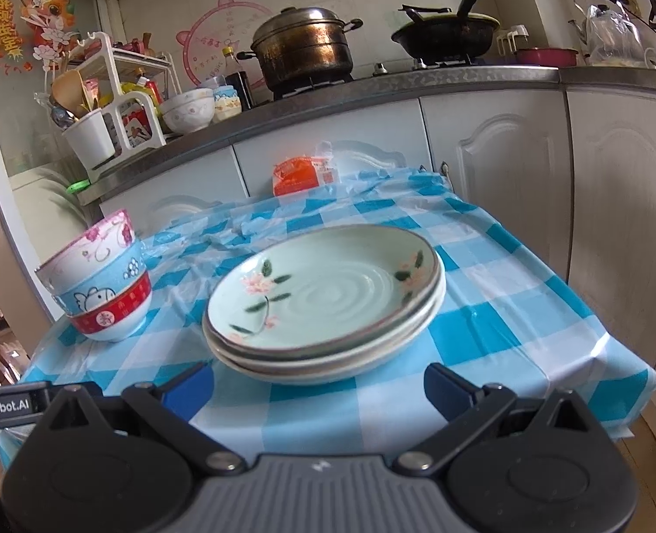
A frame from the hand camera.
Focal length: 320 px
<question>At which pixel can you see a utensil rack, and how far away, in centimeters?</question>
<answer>column 113, row 105, 55.7cm</answer>
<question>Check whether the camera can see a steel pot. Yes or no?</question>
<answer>Yes.</answer>
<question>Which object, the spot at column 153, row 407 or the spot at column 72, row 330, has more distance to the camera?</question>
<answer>The spot at column 72, row 330.</answer>
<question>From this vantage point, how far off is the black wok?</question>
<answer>~62.4cm.</answer>
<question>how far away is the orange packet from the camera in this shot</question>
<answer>~58.0cm.</answer>
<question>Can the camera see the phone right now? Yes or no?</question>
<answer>No.</answer>
